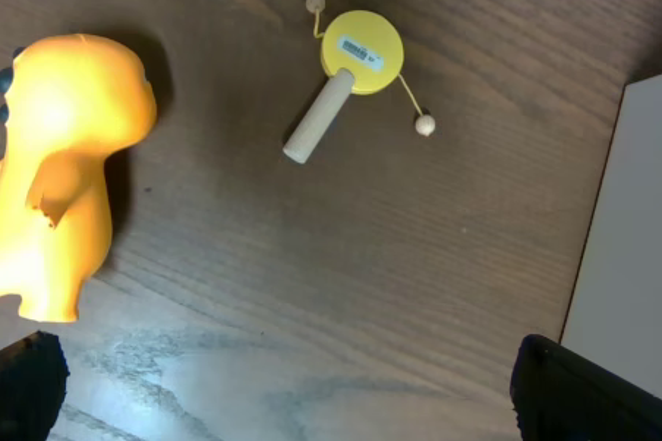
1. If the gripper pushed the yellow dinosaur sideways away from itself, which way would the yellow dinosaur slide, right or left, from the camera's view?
Left.
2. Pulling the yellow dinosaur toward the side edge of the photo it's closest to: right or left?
Left.
